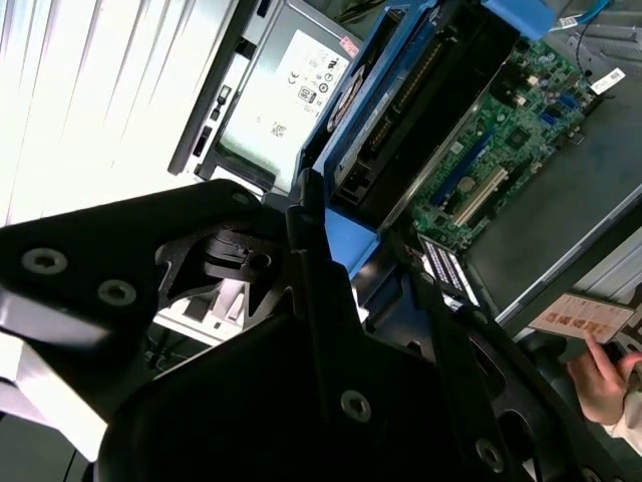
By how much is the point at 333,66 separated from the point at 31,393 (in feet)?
0.88

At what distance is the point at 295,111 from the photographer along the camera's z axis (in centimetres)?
29.9

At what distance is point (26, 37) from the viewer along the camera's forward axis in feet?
1.38

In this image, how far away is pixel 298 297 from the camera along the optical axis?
8.8 cm

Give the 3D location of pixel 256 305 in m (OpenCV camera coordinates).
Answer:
(-0.017, 0.018, 0.107)

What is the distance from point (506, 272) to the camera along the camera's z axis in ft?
1.44

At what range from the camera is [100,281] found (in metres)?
0.07

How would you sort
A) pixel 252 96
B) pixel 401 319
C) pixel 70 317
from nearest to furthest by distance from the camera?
pixel 70 317, pixel 401 319, pixel 252 96

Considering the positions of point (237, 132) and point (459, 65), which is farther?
point (237, 132)

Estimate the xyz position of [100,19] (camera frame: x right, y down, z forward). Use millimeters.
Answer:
(-228, -229, 410)

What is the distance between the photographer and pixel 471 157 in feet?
1.50

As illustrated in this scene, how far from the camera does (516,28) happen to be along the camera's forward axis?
117mm

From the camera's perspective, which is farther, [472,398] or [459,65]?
[459,65]

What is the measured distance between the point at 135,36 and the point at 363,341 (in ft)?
1.51

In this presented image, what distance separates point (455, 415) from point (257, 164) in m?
0.28

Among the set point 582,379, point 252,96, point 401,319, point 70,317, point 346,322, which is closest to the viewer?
point 70,317

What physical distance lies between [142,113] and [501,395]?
0.47 meters

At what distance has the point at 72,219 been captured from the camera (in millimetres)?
77

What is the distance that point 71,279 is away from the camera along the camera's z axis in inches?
2.61

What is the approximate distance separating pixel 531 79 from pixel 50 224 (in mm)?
450

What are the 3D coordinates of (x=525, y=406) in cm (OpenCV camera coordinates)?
(5.1, 4.2, 9.8)

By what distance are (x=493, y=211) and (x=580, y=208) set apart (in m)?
0.12

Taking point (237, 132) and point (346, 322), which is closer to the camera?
point (346, 322)
